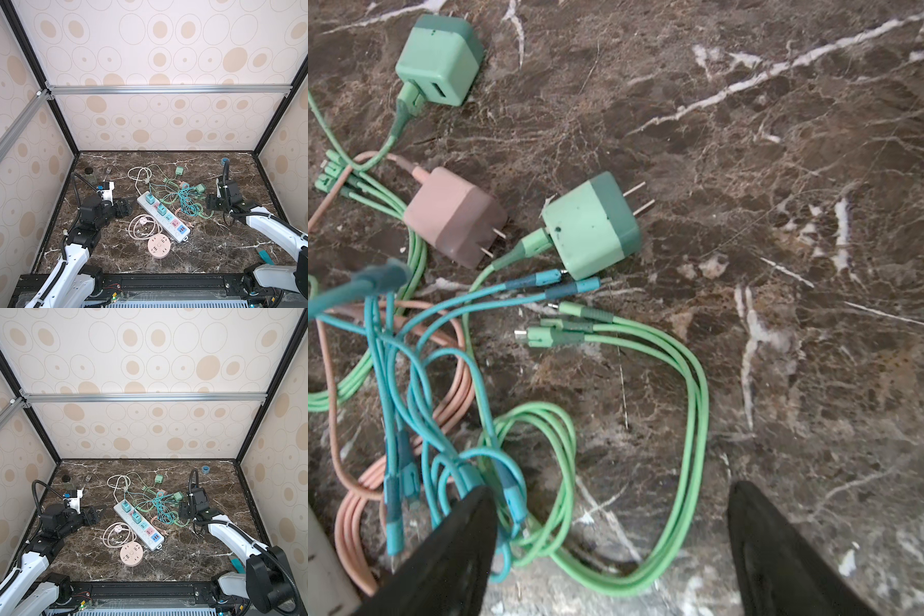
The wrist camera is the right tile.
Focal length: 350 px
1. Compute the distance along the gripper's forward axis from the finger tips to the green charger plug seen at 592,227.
119 millimetres.
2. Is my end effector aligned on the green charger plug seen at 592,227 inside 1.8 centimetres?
No.
